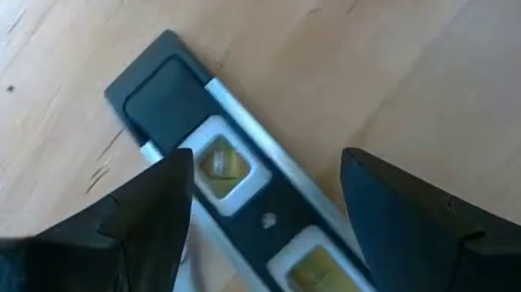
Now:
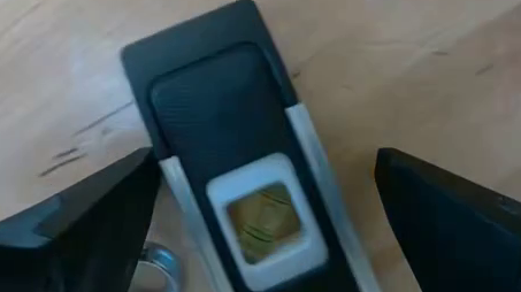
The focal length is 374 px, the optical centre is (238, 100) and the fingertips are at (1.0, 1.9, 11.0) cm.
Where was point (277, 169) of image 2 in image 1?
[215, 127]
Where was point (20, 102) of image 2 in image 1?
[62, 153]
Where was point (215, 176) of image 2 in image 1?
[177, 145]
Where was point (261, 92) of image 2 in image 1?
[189, 81]
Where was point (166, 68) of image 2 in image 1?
[130, 91]
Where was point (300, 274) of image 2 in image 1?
[255, 193]
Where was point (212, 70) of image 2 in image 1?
[156, 80]
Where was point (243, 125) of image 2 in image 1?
[185, 105]
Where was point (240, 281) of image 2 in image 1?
[215, 211]
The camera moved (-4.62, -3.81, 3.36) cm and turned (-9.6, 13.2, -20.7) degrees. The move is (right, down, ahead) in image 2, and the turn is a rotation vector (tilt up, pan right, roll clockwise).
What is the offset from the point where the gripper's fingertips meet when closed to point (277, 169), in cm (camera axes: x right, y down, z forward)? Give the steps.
Match in image 1: (215, 127)
Lens distortion: small
With the camera's turn undone = (215, 127) rotated by (9.6, -13.2, 20.7) degrees = (130, 39)
Disparity in x = 130 - 277 = -147 px
Pixels from centre = 130 - 238 = -108 px
Depth = (focal length * move right - pixels from centre * move ahead) / disparity = (374 * (-4.62) - (-108) * 3.36) / (-147) = (-1727.88 - (-362.88)) / (-147) = -1365 / (-147) = 9.3 cm
Right of the camera = (x - centre x) * depth / focal length = (277 - 238) * 9.3 / 374 = 1.0 cm
Down from the camera = (y - centre y) * depth / focal length = (169 - 100) * 9.3 / 374 = 1.7 cm
Offset = (right, down, depth) - fingertips = (1.0, 1.7, 9.3) - (1.0, 1.9, 11.0) = (0.0, -0.2, -1.7) cm
Would the fingertips close on that exact spot? yes
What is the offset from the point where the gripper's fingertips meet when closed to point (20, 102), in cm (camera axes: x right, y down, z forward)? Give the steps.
Match in image 1: (62, 153)
Lens distortion: small
With the camera's turn undone = (62, 153) rotated by (9.6, -13.2, 20.7) degrees = (-55, 1)
Disparity in y = 1 - 102 = -101 px
Pixels from centre = 1 - 100 = -99 px
Depth = (focal length * move down - pixels from centre * move ahead) / disparity = (374 * (-3.81) - (-99) * 3.36) / (-101) = (-1424.94 - (-332.64)) / (-101) = -1092.3 / (-101) = 10.8 cm
Right of the camera = (x - centre x) * depth / focal length = (20 - 238) * 10.8 / 374 = -6.3 cm
Down from the camera = (y - centre y) * depth / focal length = (102 - 100) * 10.8 / 374 = 0.1 cm
Offset = (right, down, depth) - fingertips = (-6.3, 0.1, 10.8) - (1.0, 1.9, 11.0) = (-7.3, -1.8, -0.2) cm
Would the fingertips close on that exact spot? no
